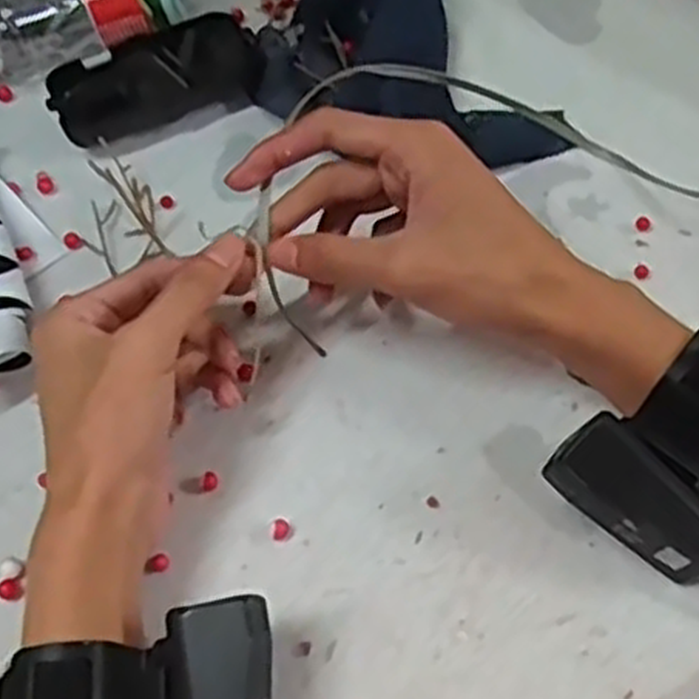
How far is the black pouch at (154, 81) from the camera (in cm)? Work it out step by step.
Edges: (51, 111), (257, 50)
Physical size ≈ 11.6 cm
Apparent size = √((257 - 51)² + (111 - 50)²) = 215 px
Focal length ≈ 980 px
Distance from the camera = focal length · physical size / apparent size = 980 · 11.6 / 215 = 52.9 cm
